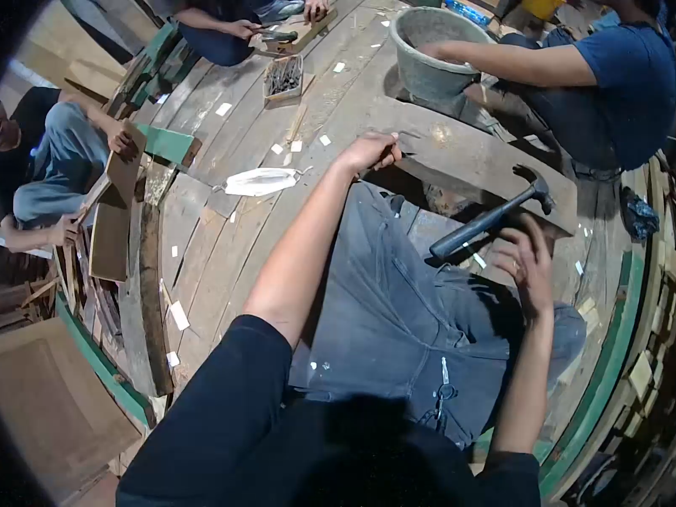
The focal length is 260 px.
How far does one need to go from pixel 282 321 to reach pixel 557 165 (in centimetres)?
87.4

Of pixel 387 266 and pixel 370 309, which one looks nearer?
pixel 370 309

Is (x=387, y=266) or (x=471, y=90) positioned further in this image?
(x=471, y=90)

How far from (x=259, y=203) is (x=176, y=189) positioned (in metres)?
0.337

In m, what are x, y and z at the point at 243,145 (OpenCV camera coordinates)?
(-0.291, -0.321, 0.697)

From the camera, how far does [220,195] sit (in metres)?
0.668

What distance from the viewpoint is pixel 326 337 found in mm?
378

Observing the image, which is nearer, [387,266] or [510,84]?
[387,266]

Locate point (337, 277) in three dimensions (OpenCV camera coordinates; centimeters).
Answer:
(0.0, 3.6, 38.2)

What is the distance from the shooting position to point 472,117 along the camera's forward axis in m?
0.624

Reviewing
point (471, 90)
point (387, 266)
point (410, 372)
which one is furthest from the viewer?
point (471, 90)

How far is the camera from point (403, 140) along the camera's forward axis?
487mm

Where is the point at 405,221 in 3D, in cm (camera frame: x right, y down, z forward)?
(16.3, -7.7, 60.7)

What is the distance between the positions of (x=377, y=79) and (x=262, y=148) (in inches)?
16.24

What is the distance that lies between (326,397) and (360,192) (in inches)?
12.70

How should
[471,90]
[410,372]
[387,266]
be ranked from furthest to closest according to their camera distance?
[471,90], [387,266], [410,372]

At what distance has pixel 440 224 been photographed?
61.6 centimetres

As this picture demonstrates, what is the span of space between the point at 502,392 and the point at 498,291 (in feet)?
0.678

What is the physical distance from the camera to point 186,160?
0.690 meters

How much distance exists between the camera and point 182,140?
693 mm

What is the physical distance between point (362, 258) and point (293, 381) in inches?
9.14

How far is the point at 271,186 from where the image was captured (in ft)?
2.108

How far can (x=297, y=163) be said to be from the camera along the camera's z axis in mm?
666
